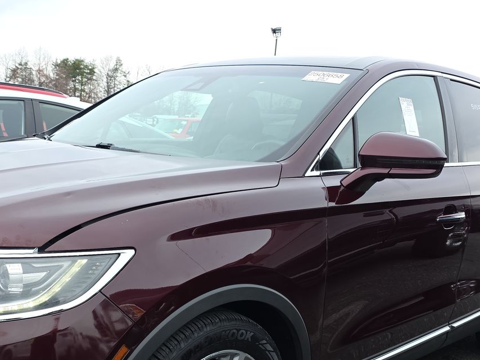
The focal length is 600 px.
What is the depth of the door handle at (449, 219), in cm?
259.5
